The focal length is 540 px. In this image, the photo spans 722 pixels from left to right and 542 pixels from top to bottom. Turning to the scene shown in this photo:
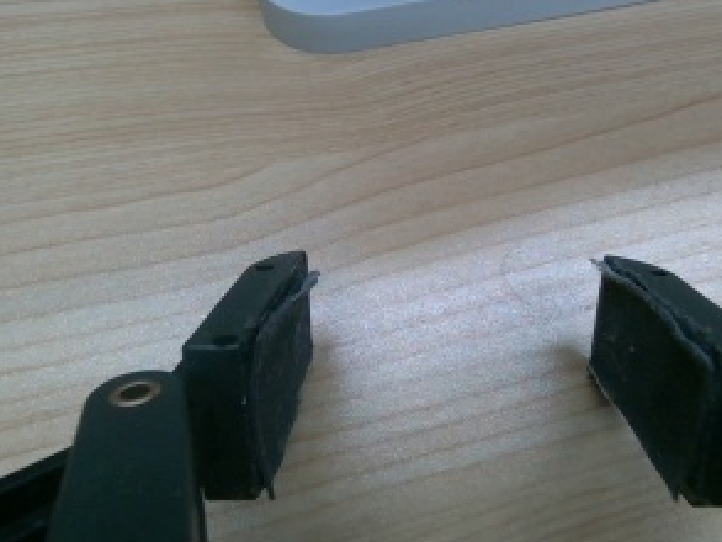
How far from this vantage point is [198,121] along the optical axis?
143 millimetres

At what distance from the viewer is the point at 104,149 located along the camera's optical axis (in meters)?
0.140

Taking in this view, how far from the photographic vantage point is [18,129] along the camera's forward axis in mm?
145

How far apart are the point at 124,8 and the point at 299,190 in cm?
9.3

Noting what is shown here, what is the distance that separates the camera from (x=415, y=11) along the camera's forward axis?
0.486 feet

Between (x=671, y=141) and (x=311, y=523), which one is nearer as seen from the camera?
(x=311, y=523)

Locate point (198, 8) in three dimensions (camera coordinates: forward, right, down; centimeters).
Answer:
(16.7, -5.0, -8.1)

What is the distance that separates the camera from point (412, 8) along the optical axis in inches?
5.81

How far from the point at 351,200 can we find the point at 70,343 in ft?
0.219

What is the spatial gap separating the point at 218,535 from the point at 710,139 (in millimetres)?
146

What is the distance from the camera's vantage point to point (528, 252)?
0.118 m

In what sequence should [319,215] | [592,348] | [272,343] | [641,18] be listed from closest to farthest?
[272,343] → [592,348] → [319,215] → [641,18]

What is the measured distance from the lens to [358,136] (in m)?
0.138

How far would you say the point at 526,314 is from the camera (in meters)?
0.111

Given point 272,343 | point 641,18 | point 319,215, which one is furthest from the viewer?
point 641,18

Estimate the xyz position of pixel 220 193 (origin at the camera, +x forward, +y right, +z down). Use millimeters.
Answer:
(131, -33, -19)

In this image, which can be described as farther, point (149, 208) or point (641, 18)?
point (641, 18)

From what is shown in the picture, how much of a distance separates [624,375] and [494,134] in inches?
3.05

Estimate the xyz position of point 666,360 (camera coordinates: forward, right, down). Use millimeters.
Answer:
(67, 40, 12)

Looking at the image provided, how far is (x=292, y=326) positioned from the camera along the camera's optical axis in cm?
8.5

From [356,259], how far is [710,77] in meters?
0.115

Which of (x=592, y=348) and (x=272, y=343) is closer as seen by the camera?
(x=272, y=343)
